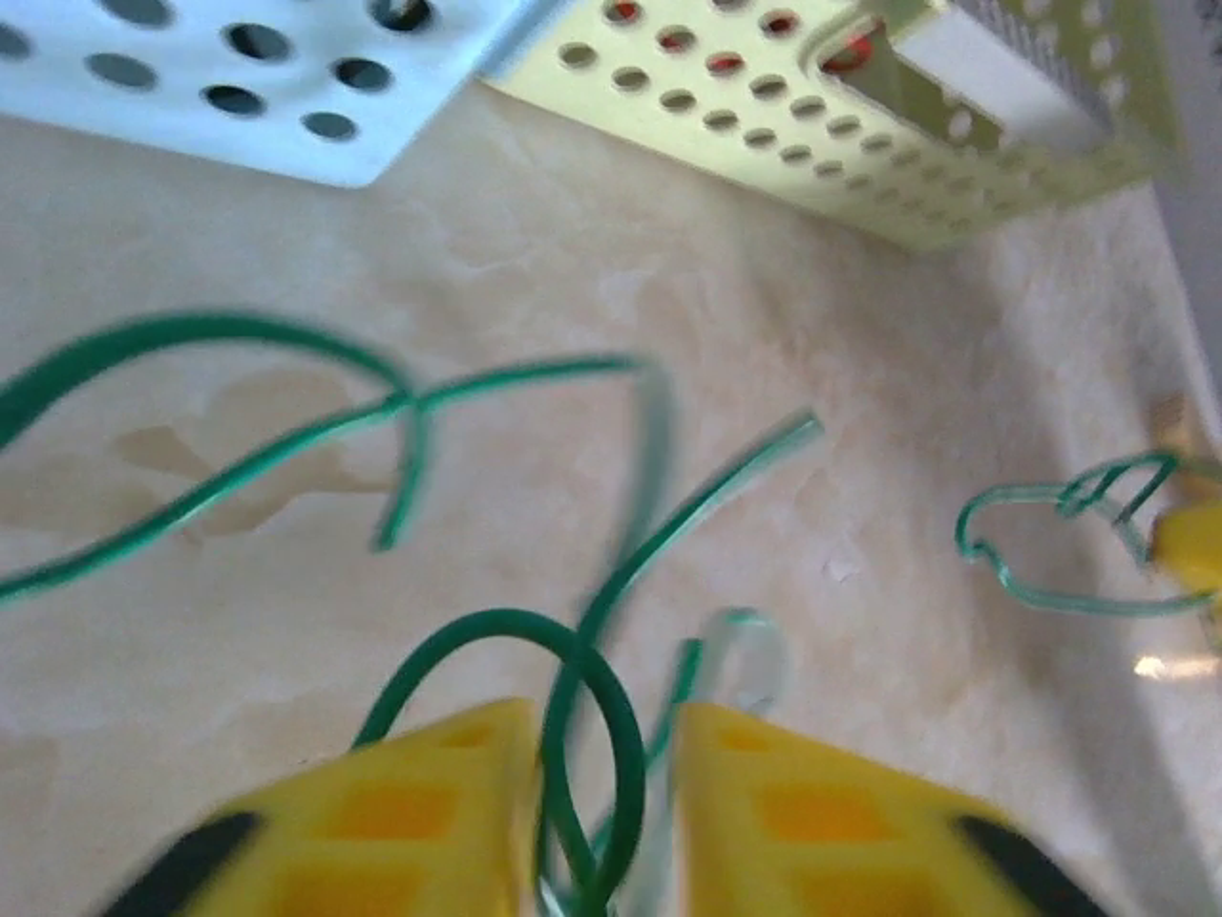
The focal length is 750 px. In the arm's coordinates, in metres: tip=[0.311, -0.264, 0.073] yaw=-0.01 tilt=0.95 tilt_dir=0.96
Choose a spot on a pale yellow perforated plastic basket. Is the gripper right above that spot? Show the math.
Pale yellow perforated plastic basket: at (715, 85)
Spot straight below the gripper: (409, 720)
Gap right in the picture ~ 0.049 m
Gap up in the picture ~ 0.142 m
Picture right, in the arm's axes = (cos(yaw), sin(yaw)) = (cos(-0.01), sin(-0.01)) = (1.000, -0.010)
Picture up, in the arm's axes = (-sin(yaw), cos(yaw)) = (0.010, 1.000)
Move = gap right * picture right + gap up * picture up = 0.049 * (1.000, -0.010) + 0.142 * (0.010, 1.000) = (0.050, 0.142) m
Target = tip + move = (0.311, -0.264) + (0.050, 0.142) = (0.361, -0.122) m
Length of the move = sqrt(0.050**2 + 0.142**2) = 0.151 m
Lined up (within 0.02 m)? 0.151 >= 0.02, so no
